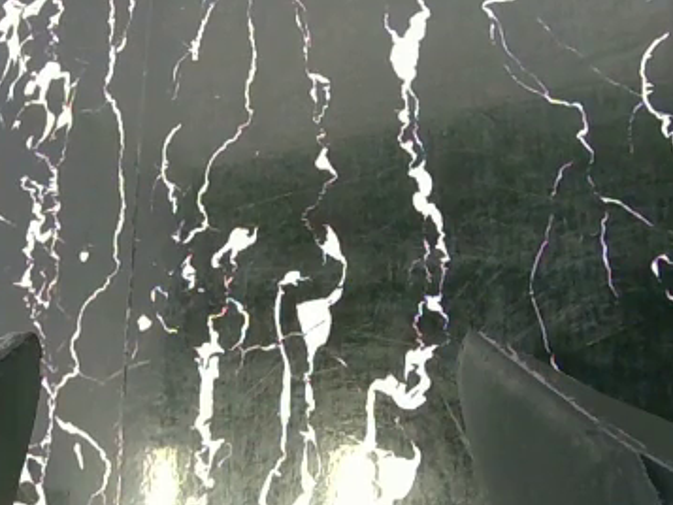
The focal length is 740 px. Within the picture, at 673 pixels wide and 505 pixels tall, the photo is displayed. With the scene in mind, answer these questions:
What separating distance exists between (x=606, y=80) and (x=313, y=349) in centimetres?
13.6

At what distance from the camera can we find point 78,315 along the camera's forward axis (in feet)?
1.063

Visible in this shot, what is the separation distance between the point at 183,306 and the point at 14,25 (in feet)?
0.655

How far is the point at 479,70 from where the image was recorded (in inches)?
10.71

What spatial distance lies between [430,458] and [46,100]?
0.836 feet

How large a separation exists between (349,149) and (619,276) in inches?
4.16

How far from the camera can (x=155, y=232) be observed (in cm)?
31.6

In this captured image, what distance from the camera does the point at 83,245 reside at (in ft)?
1.086

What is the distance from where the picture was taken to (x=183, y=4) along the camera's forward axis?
1.102 ft

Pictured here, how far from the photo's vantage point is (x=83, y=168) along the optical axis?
1.118ft

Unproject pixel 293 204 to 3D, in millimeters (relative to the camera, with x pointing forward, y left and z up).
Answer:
(291, 18, 19)

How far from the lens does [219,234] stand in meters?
0.302

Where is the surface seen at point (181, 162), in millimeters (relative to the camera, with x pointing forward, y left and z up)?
(317, 68, 39)

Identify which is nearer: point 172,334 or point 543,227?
point 543,227

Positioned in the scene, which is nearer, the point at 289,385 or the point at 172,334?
the point at 289,385

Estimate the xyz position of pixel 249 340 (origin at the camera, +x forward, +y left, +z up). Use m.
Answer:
(0.287, 0.034, -0.034)

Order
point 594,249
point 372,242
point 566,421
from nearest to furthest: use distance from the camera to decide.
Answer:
point 566,421 < point 594,249 < point 372,242

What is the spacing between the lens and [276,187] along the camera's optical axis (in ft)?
0.972

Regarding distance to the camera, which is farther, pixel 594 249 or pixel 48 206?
pixel 48 206

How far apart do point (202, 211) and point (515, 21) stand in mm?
141

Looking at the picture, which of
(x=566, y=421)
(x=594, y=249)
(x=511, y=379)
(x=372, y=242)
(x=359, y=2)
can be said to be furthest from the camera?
(x=359, y=2)

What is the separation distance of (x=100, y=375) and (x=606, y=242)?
207 mm

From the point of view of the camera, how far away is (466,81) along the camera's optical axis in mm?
273
